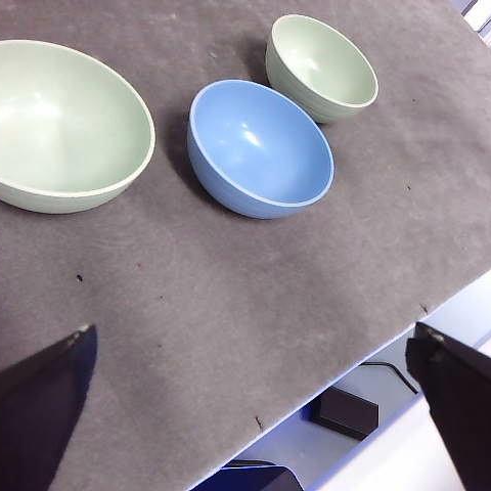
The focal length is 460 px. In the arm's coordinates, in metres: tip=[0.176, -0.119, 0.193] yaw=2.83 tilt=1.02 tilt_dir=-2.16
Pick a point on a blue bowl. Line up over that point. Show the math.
Blue bowl: at (261, 149)
Going straight down, the gripper lands at: (123, 461)
Offset right in the picture ≈ 0.088 m
Offset up in the picture ≈ 0.291 m
Picture right, in the arm's axes = (cos(yaw), sin(yaw)) = (cos(2.83), sin(2.83)) = (-0.952, 0.307)
Picture up, in the arm's axes = (-sin(yaw), cos(yaw)) = (-0.307, -0.952)
Move = offset right * picture right + offset up * picture up = 0.088 * (-0.952, 0.307) + 0.291 * (-0.307, -0.952) = (-0.173, -0.250) m
Target = tip + move = (0.176, -0.119) + (-0.173, -0.250) = (0.003, -0.369) m
Length of the move = sqrt((-0.173)^2 + (-0.250)^2) = 0.304 m
Lined up before moving (within 0.02 m)? 0.304 >= 0.02, so no
